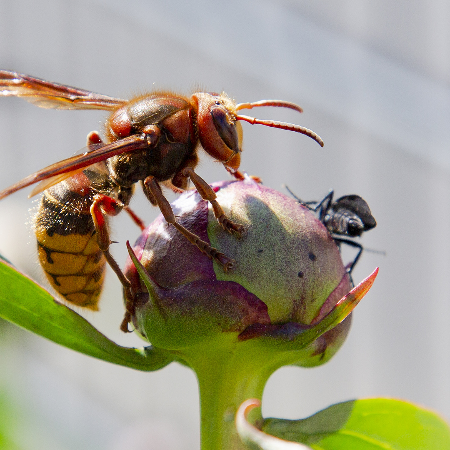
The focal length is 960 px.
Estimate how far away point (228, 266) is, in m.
0.097
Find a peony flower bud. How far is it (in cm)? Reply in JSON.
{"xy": [249, 289], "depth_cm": 9.6}
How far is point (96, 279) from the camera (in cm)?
11.8
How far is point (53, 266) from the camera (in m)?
0.118
